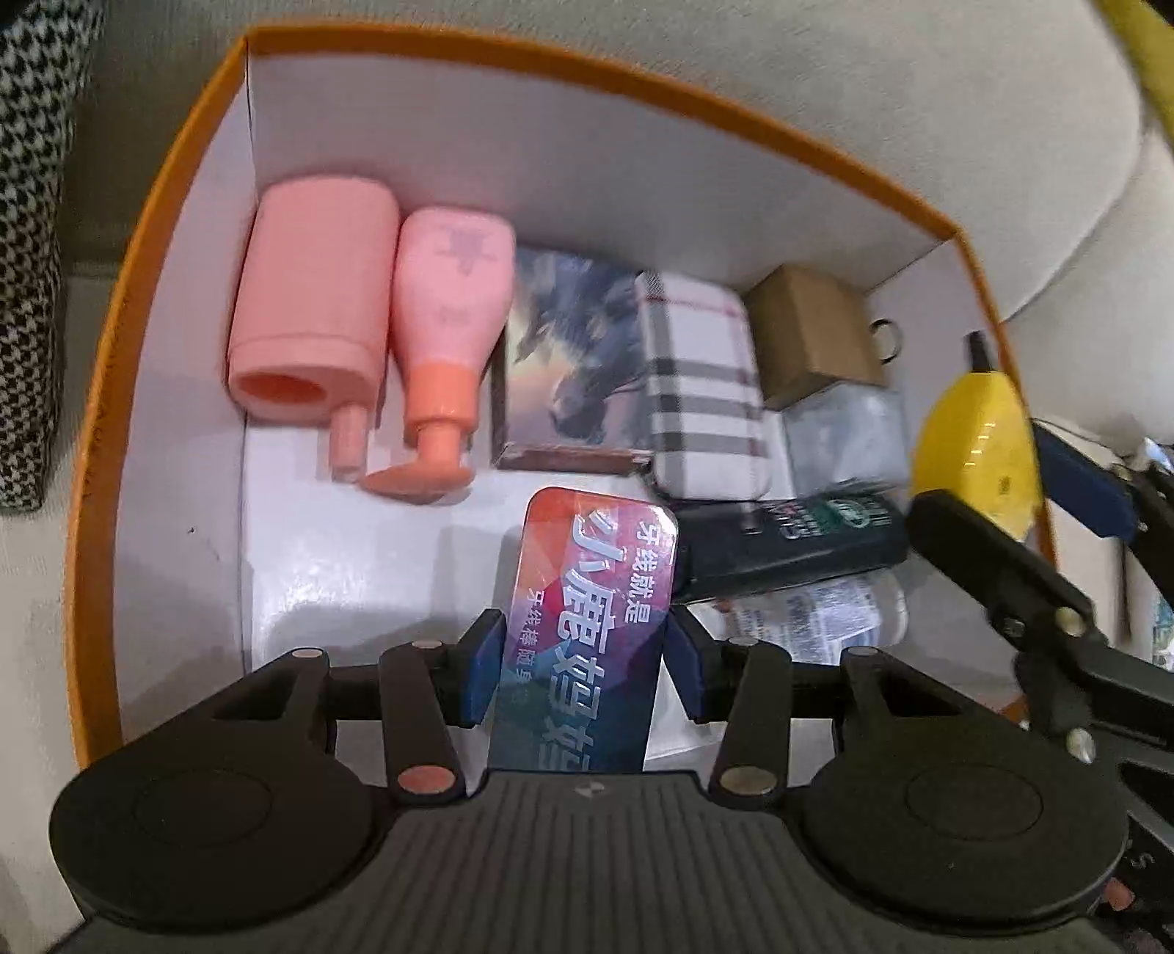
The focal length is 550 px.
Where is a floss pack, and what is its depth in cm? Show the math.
Position in the image: (587, 624)
Edges: (508, 626), (661, 651)
Size in the image = √((661 - 508)² + (651 - 626)²) = 155 px
True size ≈ 3.7 cm
Distance = focal length × true size / size in the image = 550 × 3.7 / 155 = 13.1 cm
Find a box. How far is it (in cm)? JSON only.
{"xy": [183, 205], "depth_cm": 8.5}
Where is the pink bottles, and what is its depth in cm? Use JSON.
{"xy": [439, 323], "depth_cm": 15.6}
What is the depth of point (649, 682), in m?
0.124
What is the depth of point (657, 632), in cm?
12.7
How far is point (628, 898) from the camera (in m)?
0.044
